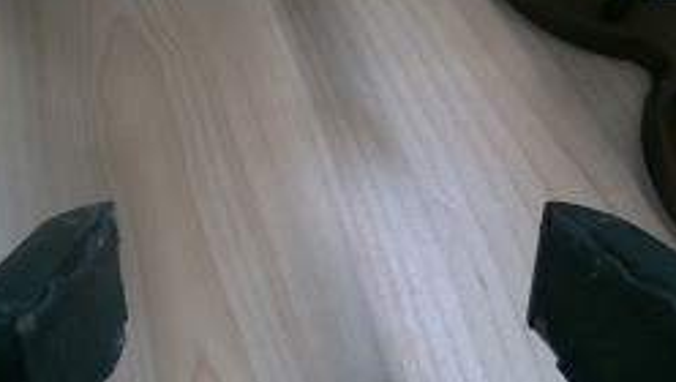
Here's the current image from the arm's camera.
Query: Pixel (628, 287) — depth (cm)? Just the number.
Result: 7.9
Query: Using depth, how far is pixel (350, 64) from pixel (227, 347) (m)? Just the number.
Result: 0.103
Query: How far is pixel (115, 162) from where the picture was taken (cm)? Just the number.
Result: 18.0
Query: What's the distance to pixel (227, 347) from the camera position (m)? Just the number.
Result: 0.155
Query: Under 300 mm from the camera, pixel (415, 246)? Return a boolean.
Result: True
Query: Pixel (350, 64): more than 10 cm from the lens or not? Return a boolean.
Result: True
